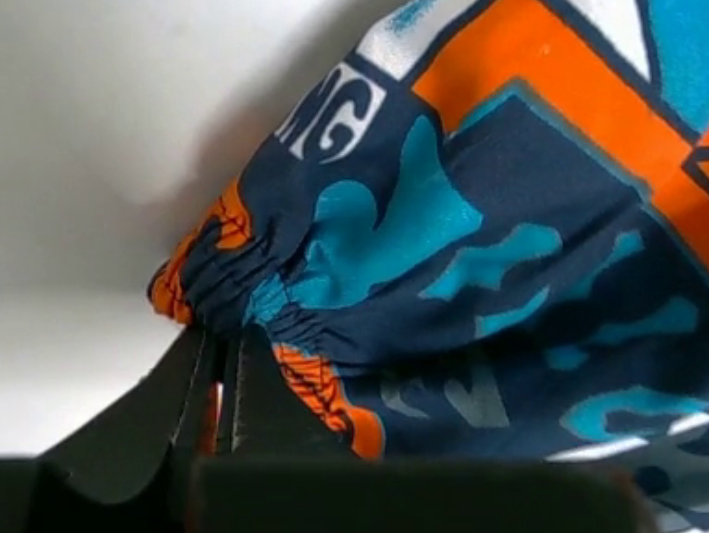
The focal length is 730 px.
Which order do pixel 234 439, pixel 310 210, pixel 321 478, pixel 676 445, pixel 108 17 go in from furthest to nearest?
pixel 676 445, pixel 310 210, pixel 108 17, pixel 234 439, pixel 321 478

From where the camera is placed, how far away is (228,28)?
0.372ft

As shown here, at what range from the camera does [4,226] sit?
0.421ft

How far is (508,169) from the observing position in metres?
0.12

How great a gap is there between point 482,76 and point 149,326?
9.1cm

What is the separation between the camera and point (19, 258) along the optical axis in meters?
0.14

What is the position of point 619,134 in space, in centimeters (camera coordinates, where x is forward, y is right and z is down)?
(11.9, 4.1, -2.1)

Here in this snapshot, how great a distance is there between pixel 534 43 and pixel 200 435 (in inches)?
2.93

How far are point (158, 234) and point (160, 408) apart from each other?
5.6cm

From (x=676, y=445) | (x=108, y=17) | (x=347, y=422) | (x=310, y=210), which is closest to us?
(x=108, y=17)

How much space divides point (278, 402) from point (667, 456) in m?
0.17

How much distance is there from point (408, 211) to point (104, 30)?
5.8cm

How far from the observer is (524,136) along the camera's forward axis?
0.392 feet

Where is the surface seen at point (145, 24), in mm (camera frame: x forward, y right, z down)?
(108, -32, -37)

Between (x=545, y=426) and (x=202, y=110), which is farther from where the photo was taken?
(x=545, y=426)

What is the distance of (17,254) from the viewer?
13.4 centimetres

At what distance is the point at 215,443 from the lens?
0.09m

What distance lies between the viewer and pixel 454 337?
0.15m

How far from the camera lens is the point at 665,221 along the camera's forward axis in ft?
0.51

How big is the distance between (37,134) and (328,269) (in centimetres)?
5.7

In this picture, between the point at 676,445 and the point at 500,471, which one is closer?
the point at 500,471

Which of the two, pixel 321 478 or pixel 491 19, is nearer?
pixel 321 478

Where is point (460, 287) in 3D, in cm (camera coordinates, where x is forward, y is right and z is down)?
(14.6, 2.0, 0.4)
